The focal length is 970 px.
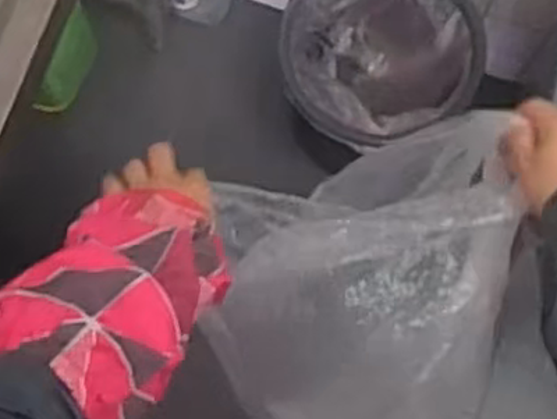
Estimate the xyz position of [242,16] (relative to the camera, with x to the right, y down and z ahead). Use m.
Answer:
(-0.064, -0.346, 1.736)

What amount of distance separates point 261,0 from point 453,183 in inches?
41.39

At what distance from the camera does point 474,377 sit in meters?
0.80

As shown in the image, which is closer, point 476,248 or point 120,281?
point 120,281

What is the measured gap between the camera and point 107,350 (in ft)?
1.69

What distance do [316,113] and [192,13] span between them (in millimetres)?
434

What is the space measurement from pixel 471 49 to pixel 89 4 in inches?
25.51

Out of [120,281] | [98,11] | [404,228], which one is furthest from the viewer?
[98,11]

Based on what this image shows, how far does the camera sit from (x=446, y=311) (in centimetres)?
67.2

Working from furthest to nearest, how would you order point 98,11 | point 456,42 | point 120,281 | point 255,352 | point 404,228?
point 98,11
point 456,42
point 255,352
point 404,228
point 120,281

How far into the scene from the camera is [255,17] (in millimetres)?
1742

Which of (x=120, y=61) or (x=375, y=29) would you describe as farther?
(x=120, y=61)

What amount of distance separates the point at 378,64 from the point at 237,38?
330 millimetres

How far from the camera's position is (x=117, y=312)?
540mm

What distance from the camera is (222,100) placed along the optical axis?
1.70m

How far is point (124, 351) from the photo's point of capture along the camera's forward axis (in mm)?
521

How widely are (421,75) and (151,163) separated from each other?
2.817ft

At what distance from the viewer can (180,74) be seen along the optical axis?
169.0 cm

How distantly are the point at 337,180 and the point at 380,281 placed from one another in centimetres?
19.2

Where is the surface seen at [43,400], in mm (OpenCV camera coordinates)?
(-112, 91, 464)

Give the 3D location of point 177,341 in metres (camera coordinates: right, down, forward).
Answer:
(-0.060, 0.078, 0.576)

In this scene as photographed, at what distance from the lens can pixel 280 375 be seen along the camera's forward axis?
0.75 metres
